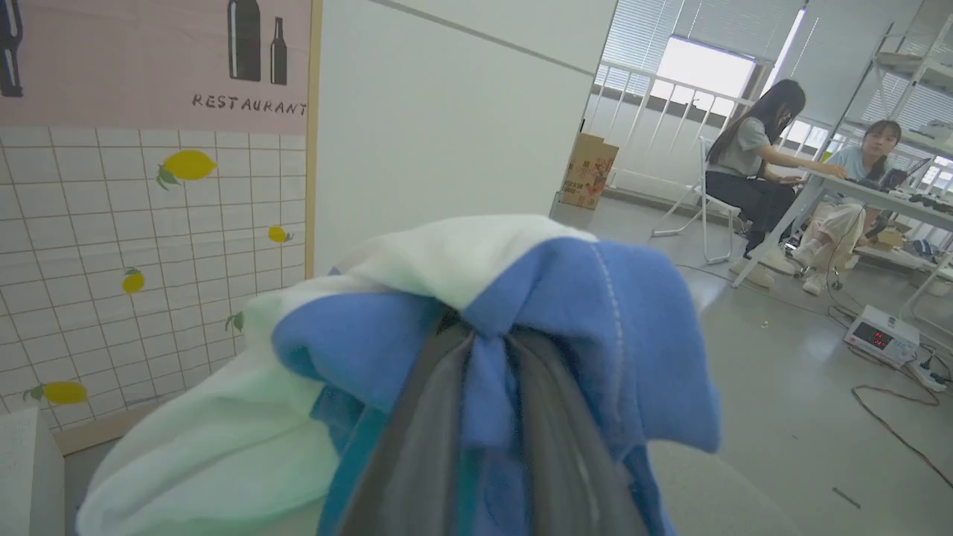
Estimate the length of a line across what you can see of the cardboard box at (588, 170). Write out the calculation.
Physical size ≈ 54.9 cm
Endpoints: (577, 205), (599, 137)
Size in pixels = sqrt((599 - 577)^2 + (205 - 137)^2) = 71 px
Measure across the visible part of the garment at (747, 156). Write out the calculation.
Physical size ≈ 26.6 cm
Endpoints: (730, 142), (760, 166)
Size in pixels = sqrt((760 - 730)^2 + (166 - 142)^2) = 38 px
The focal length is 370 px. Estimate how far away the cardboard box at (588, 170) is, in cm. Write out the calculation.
Depth = focal length * physical size / size in pixels = 370 * 54.9 / 71 = 286.1 cm
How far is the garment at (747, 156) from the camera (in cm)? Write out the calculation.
Depth = focal length * physical size / size in pixels = 370 * 26.6 / 38 = 259.0 cm
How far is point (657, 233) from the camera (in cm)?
284.9
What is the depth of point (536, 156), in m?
1.48
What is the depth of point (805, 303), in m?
2.39
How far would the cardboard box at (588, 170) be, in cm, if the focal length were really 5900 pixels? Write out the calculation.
Depth = focal length * physical size / size in pixels = 5900 * 54.9 / 71 = 4562.1 cm
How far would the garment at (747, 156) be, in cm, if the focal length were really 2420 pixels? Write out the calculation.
Depth = focal length * physical size / size in pixels = 2420 * 26.6 / 38 = 1694.0 cm
